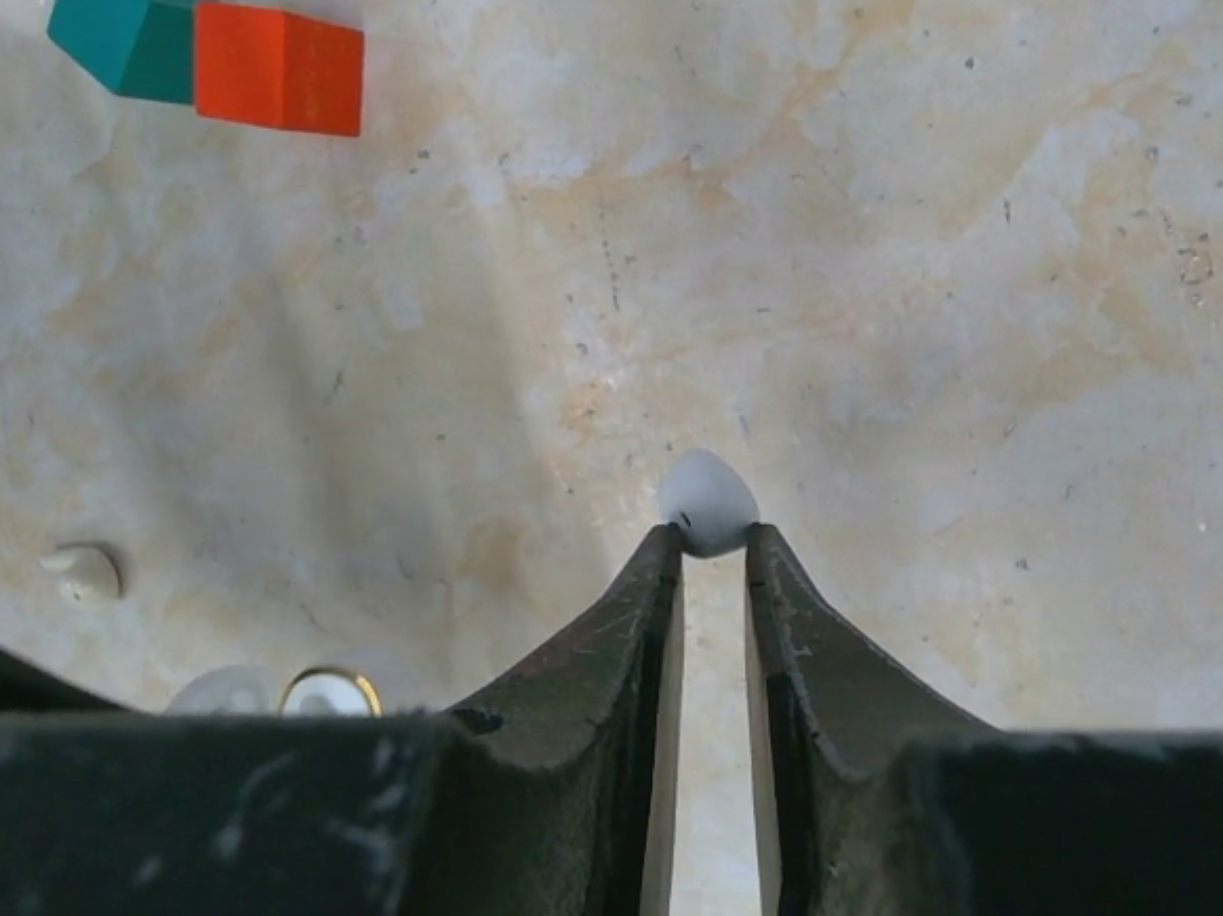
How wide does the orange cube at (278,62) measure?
2.4 centimeters.

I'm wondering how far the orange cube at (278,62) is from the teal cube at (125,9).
4.5 centimeters.

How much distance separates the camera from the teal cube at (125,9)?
20.6 centimeters.

